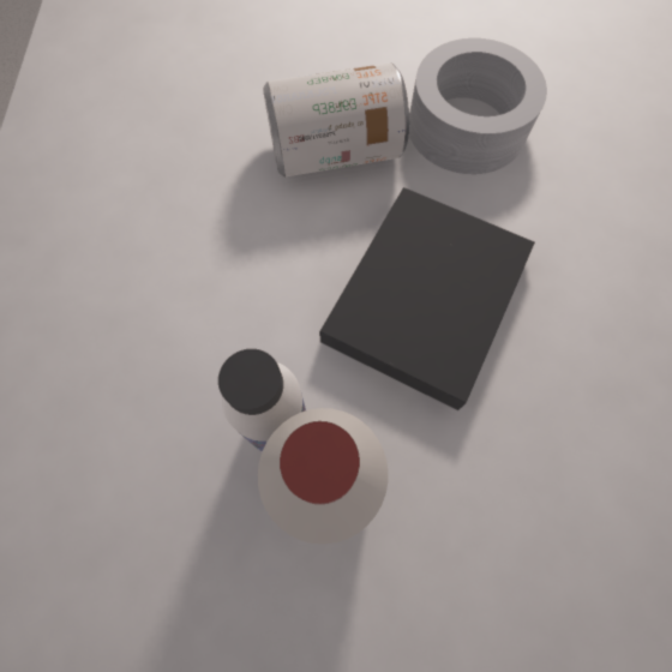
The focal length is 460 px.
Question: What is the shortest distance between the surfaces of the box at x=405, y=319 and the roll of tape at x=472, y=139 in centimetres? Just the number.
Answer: 5.4

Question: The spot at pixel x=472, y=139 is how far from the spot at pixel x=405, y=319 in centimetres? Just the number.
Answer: 16.7

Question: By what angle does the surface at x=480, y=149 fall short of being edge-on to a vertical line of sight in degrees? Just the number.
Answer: 0

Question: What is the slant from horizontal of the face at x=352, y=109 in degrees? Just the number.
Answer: 36

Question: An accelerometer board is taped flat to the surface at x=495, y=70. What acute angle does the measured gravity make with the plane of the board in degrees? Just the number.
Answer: 0

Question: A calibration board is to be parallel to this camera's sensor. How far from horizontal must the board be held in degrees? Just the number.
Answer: 21

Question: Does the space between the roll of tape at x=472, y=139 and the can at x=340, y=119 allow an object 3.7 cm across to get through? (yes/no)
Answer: no

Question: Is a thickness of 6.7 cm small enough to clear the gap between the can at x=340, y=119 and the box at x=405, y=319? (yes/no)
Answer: no

